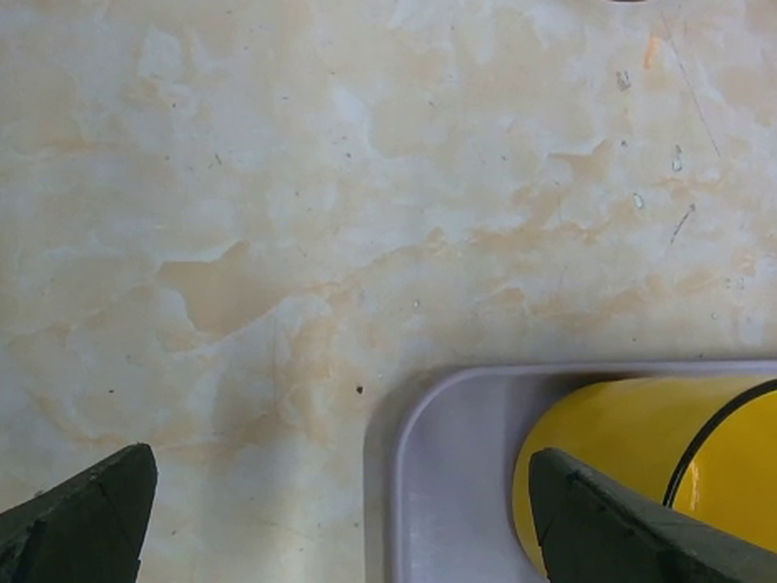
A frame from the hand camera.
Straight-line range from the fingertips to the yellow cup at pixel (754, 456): 15.7 cm.
